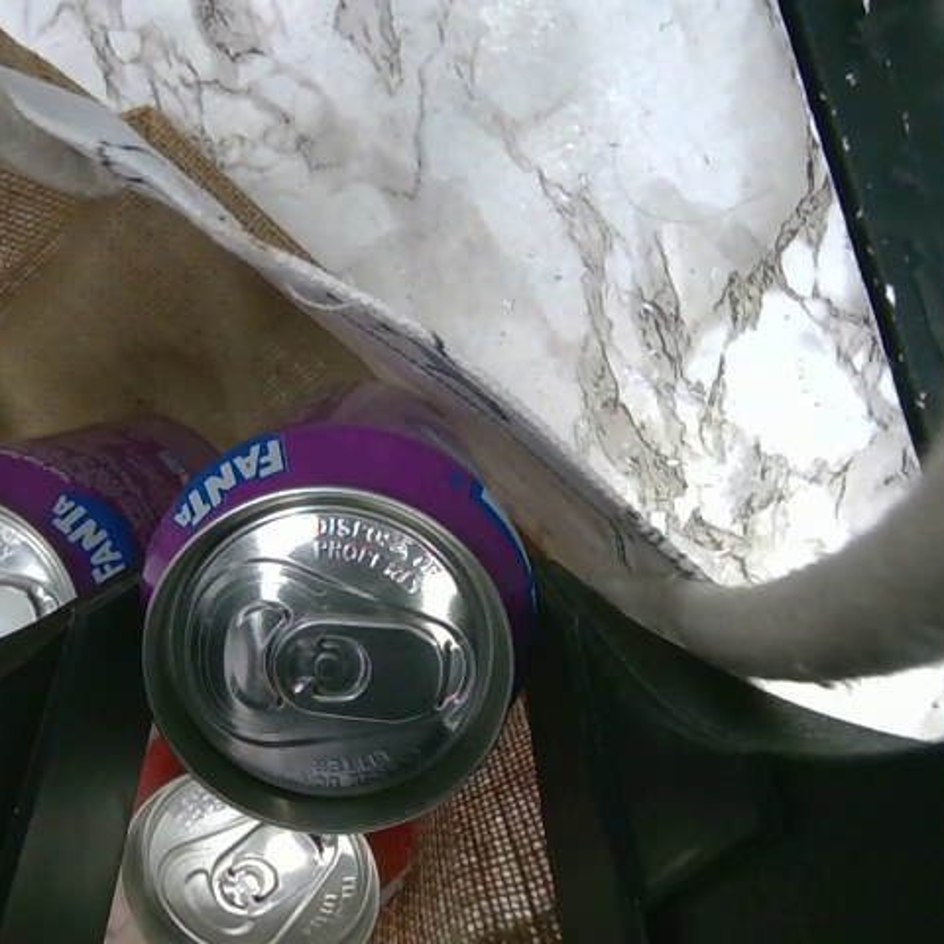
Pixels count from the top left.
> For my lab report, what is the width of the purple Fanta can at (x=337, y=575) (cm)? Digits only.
6.2
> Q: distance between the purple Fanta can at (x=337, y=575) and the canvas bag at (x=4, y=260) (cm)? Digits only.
17.2
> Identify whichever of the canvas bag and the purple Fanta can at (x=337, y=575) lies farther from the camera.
canvas bag
